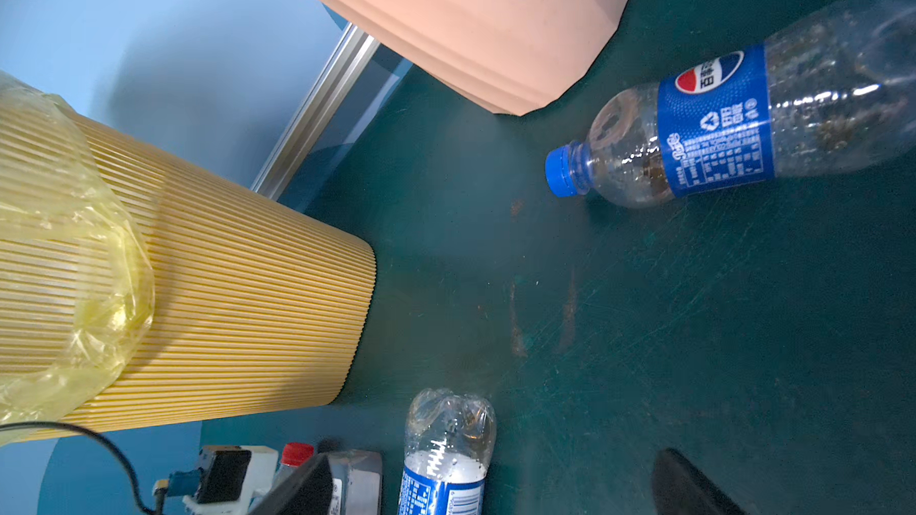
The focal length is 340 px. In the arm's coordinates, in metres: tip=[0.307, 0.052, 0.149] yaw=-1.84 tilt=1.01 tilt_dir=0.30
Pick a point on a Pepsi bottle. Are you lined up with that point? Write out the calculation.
Pepsi bottle: pixel (730, 115)
Spot straight below the gripper: (635, 433)
Gap right in the picture: about 0.076 m
Gap up in the picture: about 0.124 m
Picture right, in the arm's axes = (cos(yaw), sin(yaw)) = (cos(-1.84), sin(-1.84)) = (-0.266, -0.964)
Picture up, in the arm's axes = (-sin(yaw), cos(yaw)) = (0.964, -0.266)
Move = gap right * picture right + gap up * picture up = 0.076 * (-0.266, -0.964) + 0.124 * (0.964, -0.266) = (0.099, -0.106) m
Target = tip + move = (0.307, 0.052) + (0.099, -0.106) = (0.406, -0.054) m
Distance to move = sqrt(0.099^2 + (-0.106)^2) = 0.145 m
Lined up (within 0.02 m)? 0.145 >= 0.02, so no
